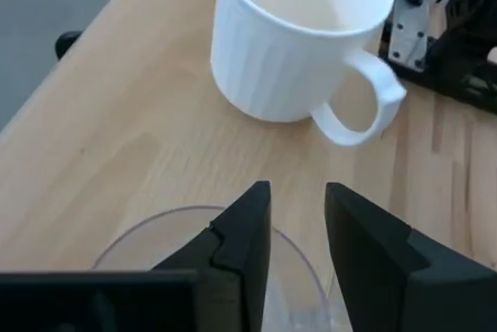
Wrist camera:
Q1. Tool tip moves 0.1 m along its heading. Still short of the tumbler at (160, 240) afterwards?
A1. No

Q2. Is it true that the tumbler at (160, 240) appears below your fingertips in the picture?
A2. Yes.

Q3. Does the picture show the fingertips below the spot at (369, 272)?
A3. No.

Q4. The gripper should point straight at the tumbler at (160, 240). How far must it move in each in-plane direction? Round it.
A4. Pointing the fingers straight at the tumbler at (160, 240) calls for a shift of 0.07 m left and 0.06 m down.

